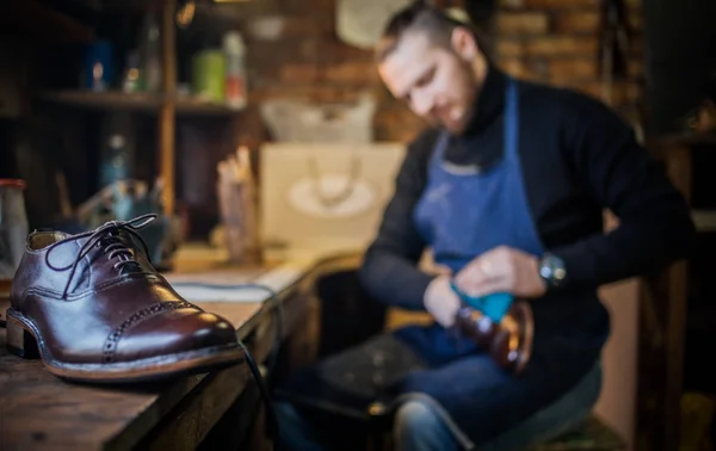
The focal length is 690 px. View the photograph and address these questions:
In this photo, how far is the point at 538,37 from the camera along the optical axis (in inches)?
103

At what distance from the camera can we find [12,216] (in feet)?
3.78

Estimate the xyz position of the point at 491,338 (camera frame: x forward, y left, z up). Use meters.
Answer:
(1.33, -0.26, -0.22)

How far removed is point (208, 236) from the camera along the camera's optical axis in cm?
275

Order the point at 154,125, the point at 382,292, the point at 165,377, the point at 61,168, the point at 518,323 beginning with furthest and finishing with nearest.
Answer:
1. the point at 154,125
2. the point at 61,168
3. the point at 382,292
4. the point at 518,323
5. the point at 165,377

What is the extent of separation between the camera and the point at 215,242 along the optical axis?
247 centimetres

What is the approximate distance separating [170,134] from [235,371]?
129 centimetres

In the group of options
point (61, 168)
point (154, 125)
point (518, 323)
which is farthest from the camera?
point (154, 125)

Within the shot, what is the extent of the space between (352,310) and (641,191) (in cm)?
141

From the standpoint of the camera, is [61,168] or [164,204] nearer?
[164,204]

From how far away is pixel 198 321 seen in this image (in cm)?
69

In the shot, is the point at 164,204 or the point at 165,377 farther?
the point at 164,204

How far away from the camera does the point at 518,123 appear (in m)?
1.56

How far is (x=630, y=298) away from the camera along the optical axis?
2314 mm

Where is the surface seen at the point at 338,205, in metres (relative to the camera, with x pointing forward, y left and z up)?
(2.41, 0.07, 0.07)

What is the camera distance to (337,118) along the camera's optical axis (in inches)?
103

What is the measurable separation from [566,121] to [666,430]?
1.13 meters

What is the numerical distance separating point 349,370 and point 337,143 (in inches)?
46.7

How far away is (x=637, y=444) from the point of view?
7.32 ft

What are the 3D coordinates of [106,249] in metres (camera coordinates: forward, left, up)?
(0.76, 0.28, -0.03)

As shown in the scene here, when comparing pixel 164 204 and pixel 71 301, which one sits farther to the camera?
pixel 164 204

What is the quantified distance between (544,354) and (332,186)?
48.0 inches

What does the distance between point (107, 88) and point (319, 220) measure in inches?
32.2
